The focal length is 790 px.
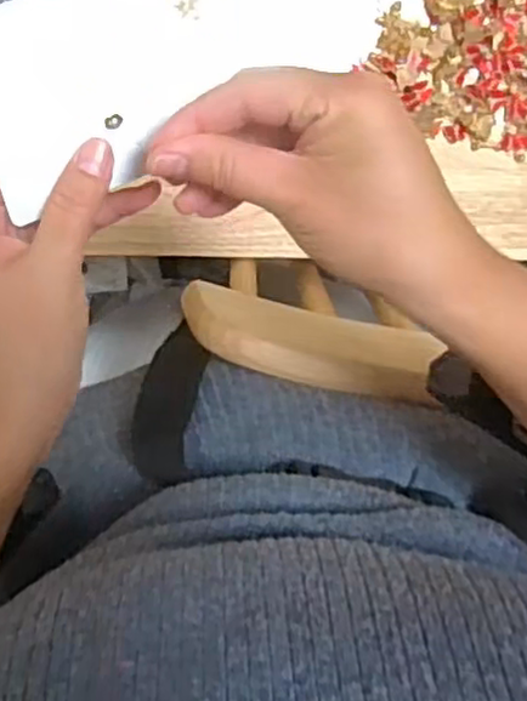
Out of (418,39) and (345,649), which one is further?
(418,39)

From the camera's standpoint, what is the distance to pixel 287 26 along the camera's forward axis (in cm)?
53.0

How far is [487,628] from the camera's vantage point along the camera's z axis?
264 millimetres

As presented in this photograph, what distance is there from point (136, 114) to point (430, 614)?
192mm

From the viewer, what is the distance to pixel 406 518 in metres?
0.353

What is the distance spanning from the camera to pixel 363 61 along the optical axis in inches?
21.24

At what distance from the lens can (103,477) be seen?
421mm

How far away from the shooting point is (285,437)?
418 millimetres

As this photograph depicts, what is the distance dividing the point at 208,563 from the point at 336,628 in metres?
0.048

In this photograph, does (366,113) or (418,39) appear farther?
(418,39)

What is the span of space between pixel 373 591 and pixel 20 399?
0.439 feet

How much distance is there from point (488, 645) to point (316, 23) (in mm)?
411

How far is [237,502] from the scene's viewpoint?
35.1cm

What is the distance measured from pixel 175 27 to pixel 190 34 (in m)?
0.012

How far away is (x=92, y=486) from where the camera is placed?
42.1 centimetres

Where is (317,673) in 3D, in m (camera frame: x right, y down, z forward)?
(0.013, 0.085, 0.255)

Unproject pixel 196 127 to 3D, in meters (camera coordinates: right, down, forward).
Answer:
(-0.024, -0.081, 0.280)

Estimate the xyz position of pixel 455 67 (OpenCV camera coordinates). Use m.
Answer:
(0.133, -0.197, 0.542)

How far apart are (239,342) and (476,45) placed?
0.919 ft

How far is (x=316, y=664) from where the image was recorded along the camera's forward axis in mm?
257
